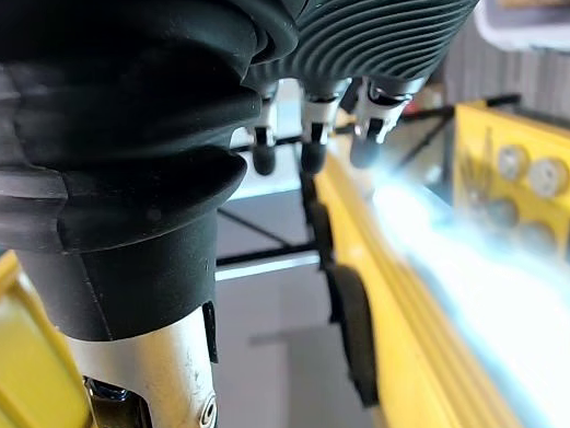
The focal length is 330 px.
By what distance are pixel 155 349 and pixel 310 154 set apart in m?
0.14

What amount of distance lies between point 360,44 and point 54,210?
0.255ft

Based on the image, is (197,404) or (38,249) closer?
(38,249)

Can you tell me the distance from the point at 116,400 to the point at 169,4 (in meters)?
0.09

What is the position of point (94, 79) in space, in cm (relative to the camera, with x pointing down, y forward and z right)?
(-1.9, 4.5, -2.7)

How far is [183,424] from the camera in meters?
0.09

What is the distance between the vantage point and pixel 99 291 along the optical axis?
0.07 metres

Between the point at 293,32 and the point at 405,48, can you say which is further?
the point at 405,48

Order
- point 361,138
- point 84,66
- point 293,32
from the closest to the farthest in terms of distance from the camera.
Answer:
point 84,66
point 293,32
point 361,138

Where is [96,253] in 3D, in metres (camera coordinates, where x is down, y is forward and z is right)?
(0.008, 0.062, -0.036)

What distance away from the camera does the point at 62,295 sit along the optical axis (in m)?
0.07

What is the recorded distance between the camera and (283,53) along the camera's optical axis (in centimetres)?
6.9

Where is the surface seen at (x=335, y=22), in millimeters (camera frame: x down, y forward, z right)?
(-44, 76, 11)

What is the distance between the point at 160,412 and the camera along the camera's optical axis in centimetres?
8.3

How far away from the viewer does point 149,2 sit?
0.137 ft

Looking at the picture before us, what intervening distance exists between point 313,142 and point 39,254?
0.14m

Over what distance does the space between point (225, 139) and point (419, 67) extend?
0.07 meters

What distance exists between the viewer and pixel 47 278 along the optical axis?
65 millimetres

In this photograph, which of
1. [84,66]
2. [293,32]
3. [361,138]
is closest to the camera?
[84,66]

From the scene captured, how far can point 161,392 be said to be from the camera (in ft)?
0.27

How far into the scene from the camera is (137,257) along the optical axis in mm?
66

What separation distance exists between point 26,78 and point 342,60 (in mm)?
73

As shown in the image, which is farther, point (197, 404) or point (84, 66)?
point (197, 404)
